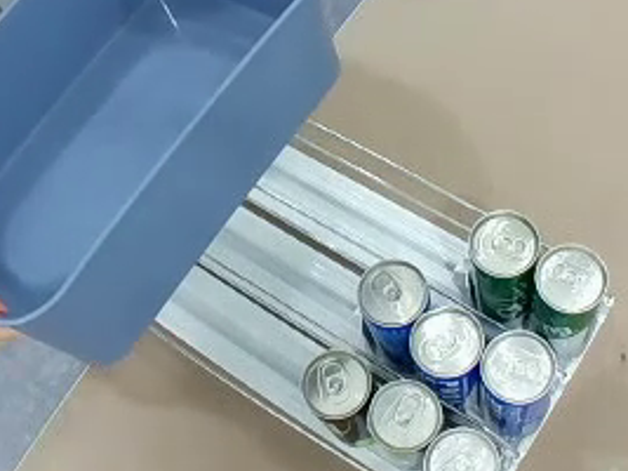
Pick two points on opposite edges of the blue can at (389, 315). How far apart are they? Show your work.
Physical size ≈ 4.1 cm
Edge pixels: (363, 315), (422, 315)
Size in pixels = 422 - 363 = 59 px
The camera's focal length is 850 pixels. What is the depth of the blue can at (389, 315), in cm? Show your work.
Depth = focal length × physical size / size in pixels = 850 × 4.1 / 59 = 59.1 cm
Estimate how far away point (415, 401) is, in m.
0.580
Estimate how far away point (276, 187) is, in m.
0.797
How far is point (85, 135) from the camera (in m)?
0.625
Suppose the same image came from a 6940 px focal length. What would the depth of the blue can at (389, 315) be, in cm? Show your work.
Depth = focal length × physical size / size in pixels = 6940 × 4.1 / 59 = 482.3 cm
